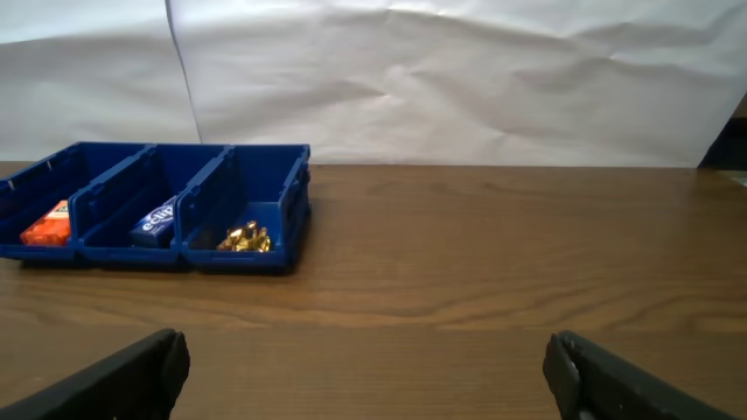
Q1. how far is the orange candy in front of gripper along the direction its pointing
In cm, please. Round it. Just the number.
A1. 25

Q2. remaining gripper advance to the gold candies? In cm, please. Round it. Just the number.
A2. 27

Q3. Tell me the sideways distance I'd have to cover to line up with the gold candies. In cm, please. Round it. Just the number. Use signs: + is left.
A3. +14

